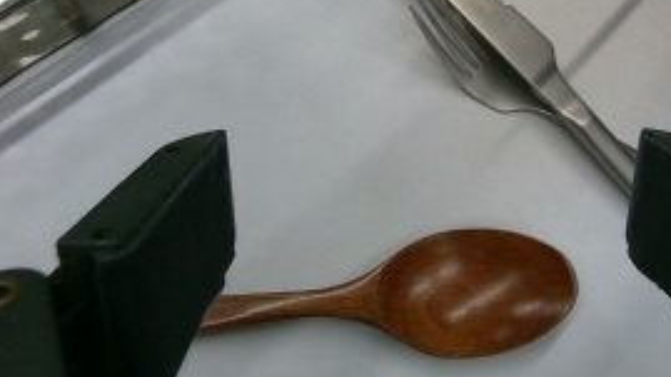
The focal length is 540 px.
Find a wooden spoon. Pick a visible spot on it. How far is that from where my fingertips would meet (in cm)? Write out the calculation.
Where the fingertips would meet: pixel (435, 158), depth ≈ 11.4 cm
Wooden spoon: pixel (472, 290), depth ≈ 18.1 cm
Forward = object depth − fingertip depth = 18.1 − 11.4 = 6.7 cm
Right of the fingertips ≈ 1.8 cm
Down from the fingertips ≈ 4.9 cm
Distance = √(forward² + right² + down²) = √(6.7² + 1.8² + 4.9²) = 8.5 cm
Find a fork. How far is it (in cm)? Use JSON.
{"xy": [480, 68], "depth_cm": 22.7}
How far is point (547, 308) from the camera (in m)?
0.175
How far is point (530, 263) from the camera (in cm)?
18.2
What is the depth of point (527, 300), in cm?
17.7
